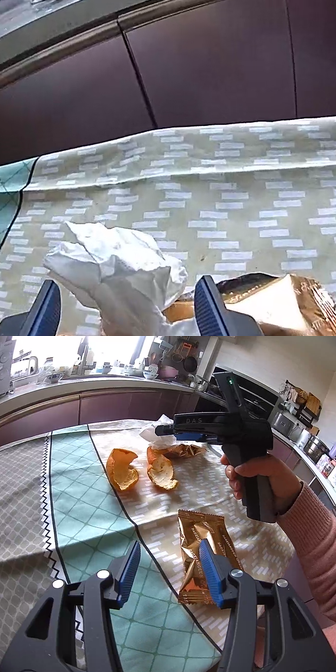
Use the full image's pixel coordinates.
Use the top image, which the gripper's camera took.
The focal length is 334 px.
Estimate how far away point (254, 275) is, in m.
0.15
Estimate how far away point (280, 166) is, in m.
0.19
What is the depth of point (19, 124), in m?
0.53
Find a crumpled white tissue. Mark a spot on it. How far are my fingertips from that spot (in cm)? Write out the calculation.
Where the fingertips would meet: at (129, 297), depth ≈ 12.9 cm
Crumpled white tissue: at (124, 280), depth ≈ 12.2 cm
Forward = object depth - fingertip depth = 12.2 - 12.9 = -0.7 cm
Right of the fingertips ≈ -0.2 cm
Down from the fingertips ≈ -0.9 cm
Straight-line distance = √(forward² + right² + down²) = √((-0.7)² + (-0.2)² + (-0.9)²) = 1.2 cm
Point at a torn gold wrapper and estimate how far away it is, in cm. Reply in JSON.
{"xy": [297, 319], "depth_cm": 11.8}
